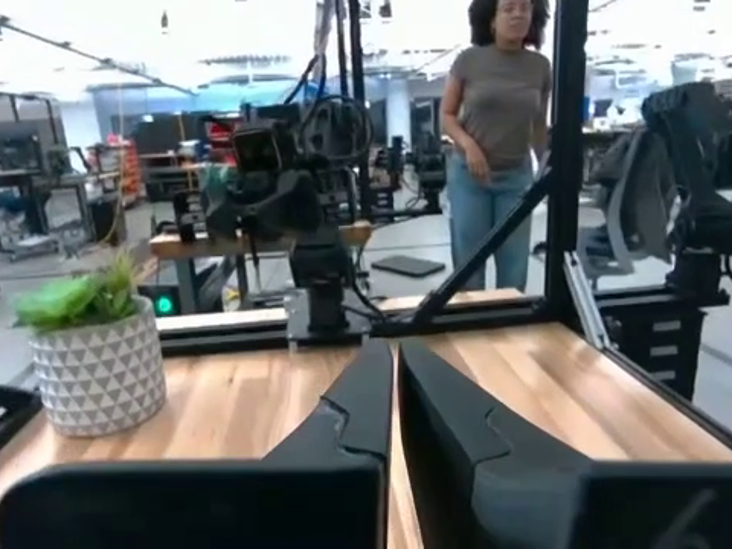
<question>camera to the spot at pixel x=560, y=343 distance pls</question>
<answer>Maybe 27.9 inches.</answer>
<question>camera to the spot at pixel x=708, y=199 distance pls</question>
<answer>Maybe 30.2 inches.</answer>
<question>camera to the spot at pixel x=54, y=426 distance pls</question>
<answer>Maybe 21.4 inches.</answer>
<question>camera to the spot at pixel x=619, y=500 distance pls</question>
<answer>Maybe 1.4 inches.</answer>
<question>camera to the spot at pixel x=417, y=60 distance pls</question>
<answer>Maybe 177.2 inches.</answer>
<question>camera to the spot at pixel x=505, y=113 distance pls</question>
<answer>Maybe 82.8 inches.</answer>
